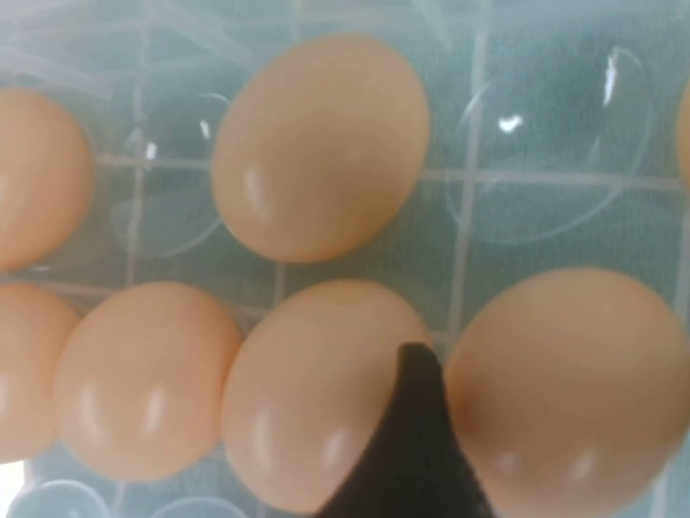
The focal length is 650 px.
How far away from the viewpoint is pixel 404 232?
0.165 meters

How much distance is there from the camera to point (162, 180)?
7.52 inches

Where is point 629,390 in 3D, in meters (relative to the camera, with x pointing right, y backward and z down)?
(0.047, -0.106, 0.020)

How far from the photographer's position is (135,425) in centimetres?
14.4

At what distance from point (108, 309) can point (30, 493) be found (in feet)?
0.302

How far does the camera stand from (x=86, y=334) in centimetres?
15.4

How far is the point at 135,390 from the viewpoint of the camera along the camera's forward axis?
0.476ft

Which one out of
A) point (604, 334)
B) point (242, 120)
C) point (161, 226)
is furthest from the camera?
point (161, 226)

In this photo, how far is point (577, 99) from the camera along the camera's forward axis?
14.9 cm

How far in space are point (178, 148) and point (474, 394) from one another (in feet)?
0.382

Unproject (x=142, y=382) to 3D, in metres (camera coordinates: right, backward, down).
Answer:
(-0.043, -0.146, 0.026)

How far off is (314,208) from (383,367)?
35 millimetres

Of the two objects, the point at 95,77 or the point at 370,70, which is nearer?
the point at 370,70

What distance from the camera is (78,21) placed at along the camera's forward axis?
7.84 inches

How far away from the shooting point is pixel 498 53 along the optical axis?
0.510 ft

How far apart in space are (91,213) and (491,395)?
0.139 metres

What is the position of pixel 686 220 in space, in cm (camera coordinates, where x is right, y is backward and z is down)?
(7.5, -14.2, -1.0)

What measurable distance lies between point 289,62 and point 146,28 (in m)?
0.073

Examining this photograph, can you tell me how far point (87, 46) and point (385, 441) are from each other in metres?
0.168

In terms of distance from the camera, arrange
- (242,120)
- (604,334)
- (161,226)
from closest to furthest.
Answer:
(604,334), (242,120), (161,226)

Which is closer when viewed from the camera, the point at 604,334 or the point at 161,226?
the point at 604,334

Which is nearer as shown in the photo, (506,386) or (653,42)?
(506,386)

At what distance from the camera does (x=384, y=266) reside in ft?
0.549
